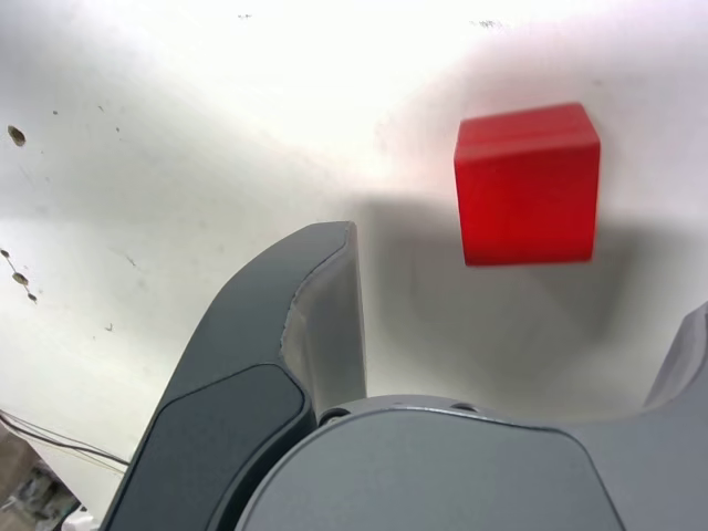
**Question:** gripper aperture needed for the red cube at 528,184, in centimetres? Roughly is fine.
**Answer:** Best guess: 4 centimetres.

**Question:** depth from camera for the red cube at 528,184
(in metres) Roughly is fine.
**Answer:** It's roughly 0.13 metres from the lens.

